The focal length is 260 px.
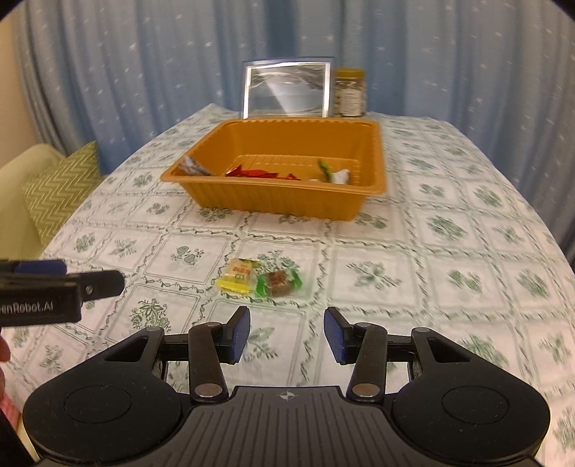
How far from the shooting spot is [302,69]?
49.0cm

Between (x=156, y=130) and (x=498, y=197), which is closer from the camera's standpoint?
(x=498, y=197)

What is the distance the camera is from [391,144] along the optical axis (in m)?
0.477

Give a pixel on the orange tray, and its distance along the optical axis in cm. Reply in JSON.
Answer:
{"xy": [280, 200], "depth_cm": 30.3}

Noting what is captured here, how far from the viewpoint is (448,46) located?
479 mm

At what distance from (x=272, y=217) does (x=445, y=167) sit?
12.71 inches

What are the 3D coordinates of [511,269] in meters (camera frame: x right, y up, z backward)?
(0.257, -0.024, -0.227)

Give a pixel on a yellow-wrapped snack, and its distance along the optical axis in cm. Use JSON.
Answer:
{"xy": [238, 274], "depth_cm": 24.7}

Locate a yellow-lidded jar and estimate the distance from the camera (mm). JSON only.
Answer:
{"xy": [349, 92], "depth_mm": 529}

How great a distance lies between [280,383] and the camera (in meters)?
0.178

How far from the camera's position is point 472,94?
0.605 meters

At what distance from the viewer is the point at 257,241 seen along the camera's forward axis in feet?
0.971

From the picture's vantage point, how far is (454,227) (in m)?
0.287

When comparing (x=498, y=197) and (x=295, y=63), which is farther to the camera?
(x=295, y=63)

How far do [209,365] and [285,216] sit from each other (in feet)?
0.885

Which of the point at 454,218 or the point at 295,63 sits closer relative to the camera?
the point at 454,218

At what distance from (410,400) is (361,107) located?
646mm

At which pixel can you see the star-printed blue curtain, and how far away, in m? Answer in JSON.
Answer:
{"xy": [143, 54], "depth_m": 0.653}

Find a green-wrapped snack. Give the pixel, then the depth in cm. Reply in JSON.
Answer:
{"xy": [280, 282], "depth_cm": 23.4}

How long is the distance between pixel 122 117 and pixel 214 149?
870 mm

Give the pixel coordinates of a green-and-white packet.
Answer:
(332,172)

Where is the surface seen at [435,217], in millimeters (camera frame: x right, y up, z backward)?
(190, 41, -305)

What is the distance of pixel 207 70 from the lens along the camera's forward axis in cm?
69.6
